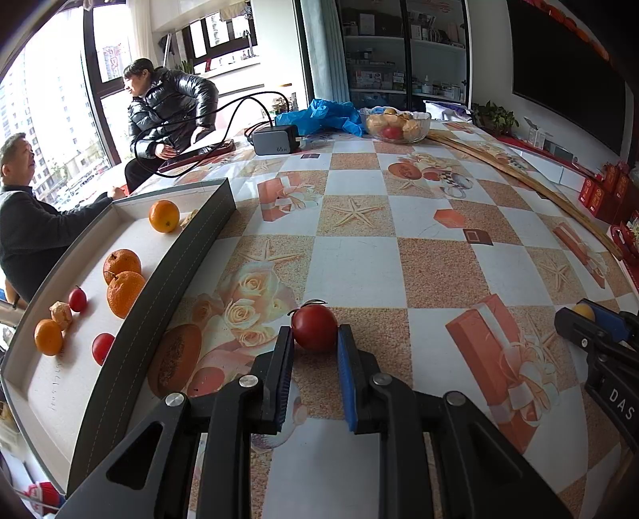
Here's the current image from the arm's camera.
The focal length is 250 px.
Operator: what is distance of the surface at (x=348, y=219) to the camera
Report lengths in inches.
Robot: approximately 8.0 inches
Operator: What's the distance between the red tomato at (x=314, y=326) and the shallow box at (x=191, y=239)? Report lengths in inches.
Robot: approximately 4.8 inches
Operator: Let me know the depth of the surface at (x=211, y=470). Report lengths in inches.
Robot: approximately 1.6 inches
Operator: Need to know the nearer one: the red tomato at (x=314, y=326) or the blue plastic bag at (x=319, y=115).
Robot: the red tomato
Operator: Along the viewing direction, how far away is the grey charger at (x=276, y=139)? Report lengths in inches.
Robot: approximately 13.1 inches
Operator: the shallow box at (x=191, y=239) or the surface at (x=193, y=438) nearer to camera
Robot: the surface at (x=193, y=438)
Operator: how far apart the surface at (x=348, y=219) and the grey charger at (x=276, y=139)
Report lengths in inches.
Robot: approximately 8.7 inches
